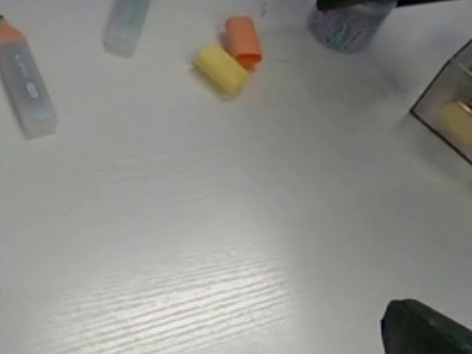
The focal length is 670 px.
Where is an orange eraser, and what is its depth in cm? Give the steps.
Pixel: (241, 36)
Opposite edges: (235, 18), (248, 69)
Size in the image = sqrt((248 - 235)^2 + (69 - 18)^2) = 53 px
Actual size: about 4.3 cm
Distance from the camera = focal length * actual size / size in the image = 670 * 4.3 / 53 = 54.4 cm
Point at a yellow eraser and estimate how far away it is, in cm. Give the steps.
Pixel: (214, 62)
Opposite edges: (201, 49), (242, 88)
Size in the image = sqrt((242 - 201)^2 + (88 - 49)^2) = 57 px
Actual size: about 4.3 cm
Distance from the camera = focal length * actual size / size in the image = 670 * 4.3 / 57 = 50.5 cm
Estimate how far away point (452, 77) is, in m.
0.51
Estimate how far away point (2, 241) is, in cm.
41.7
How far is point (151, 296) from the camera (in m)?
0.42
